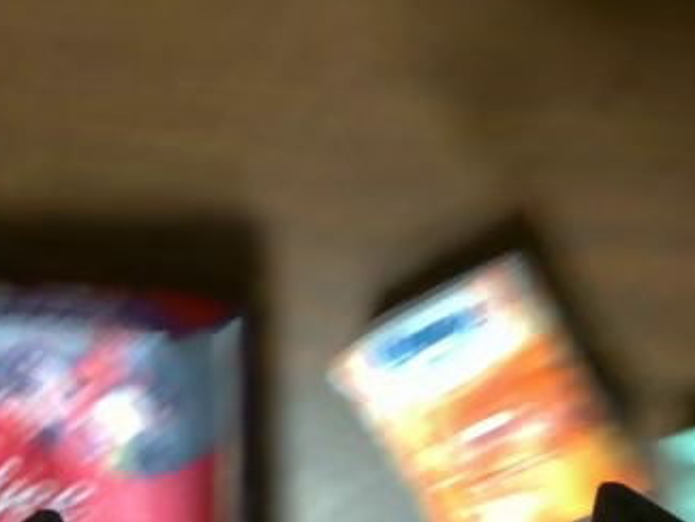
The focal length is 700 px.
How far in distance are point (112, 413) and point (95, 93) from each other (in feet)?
0.366

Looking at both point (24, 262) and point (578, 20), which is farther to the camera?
point (24, 262)

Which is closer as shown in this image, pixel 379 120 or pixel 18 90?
pixel 379 120

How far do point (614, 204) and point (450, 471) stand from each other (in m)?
0.088

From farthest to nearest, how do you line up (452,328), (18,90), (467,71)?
(18,90)
(467,71)
(452,328)

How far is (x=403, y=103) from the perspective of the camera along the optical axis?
0.686 feet

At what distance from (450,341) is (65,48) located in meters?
0.158

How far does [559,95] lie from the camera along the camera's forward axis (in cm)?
20.1

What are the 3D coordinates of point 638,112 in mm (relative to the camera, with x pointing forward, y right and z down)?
(197, 79, -40)

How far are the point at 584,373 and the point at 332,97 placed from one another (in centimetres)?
11.1

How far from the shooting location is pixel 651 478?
0.670ft

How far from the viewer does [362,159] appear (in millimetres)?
213

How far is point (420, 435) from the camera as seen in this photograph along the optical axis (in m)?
0.187

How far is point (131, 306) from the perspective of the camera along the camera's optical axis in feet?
0.633

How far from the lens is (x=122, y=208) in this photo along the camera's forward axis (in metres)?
0.230

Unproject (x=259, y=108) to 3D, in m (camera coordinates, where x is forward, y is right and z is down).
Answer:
(0.218, -0.028, -0.047)

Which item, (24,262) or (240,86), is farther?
(24,262)

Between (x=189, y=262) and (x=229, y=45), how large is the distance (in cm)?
6.9

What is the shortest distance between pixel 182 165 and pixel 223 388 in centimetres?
7.5

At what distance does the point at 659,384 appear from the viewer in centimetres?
20.2

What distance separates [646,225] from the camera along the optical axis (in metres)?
0.199

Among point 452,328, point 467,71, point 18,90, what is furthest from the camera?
point 18,90

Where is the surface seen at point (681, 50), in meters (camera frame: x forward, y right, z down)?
(0.194, 0.089, -0.056)
